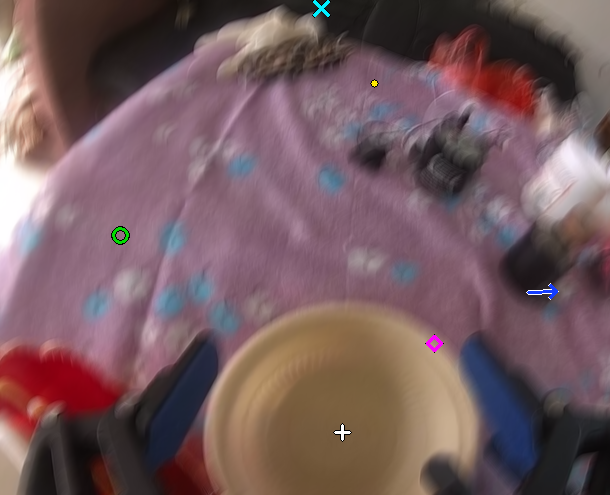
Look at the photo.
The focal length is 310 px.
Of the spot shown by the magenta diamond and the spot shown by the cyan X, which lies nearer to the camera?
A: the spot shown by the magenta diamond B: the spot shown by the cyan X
A
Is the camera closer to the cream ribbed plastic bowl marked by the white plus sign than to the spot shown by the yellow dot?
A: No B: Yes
B
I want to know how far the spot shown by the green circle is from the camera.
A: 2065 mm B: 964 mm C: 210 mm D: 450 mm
C
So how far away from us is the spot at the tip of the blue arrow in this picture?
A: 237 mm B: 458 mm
A
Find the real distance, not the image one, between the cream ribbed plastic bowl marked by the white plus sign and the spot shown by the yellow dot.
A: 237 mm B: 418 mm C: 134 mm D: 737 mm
B
